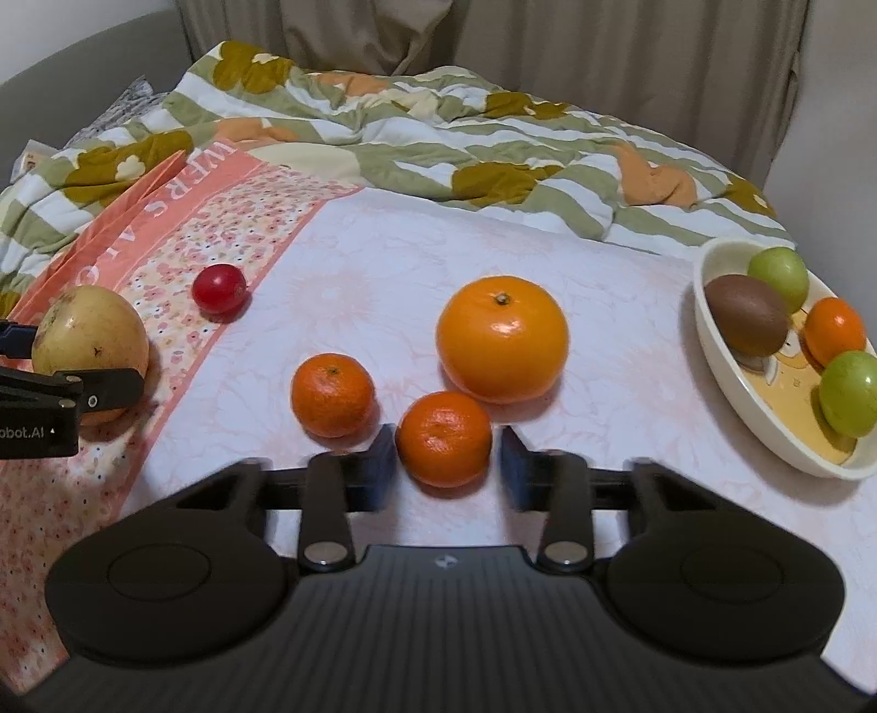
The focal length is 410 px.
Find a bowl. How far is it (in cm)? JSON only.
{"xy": [723, 256], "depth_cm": 24.2}
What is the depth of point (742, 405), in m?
0.166
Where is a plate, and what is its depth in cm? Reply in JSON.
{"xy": [772, 392], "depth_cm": 19.3}
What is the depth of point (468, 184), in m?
0.645
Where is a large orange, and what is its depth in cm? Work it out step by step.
Location: (500, 333)
Endpoints: (436, 339), (568, 339)
Apparent size = 568 - 436 = 132 px
Physical size ≈ 5.7 cm
Depth = focal length * physical size / apparent size = 410 * 5.7 / 132 = 17.7 cm
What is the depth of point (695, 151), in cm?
97.0
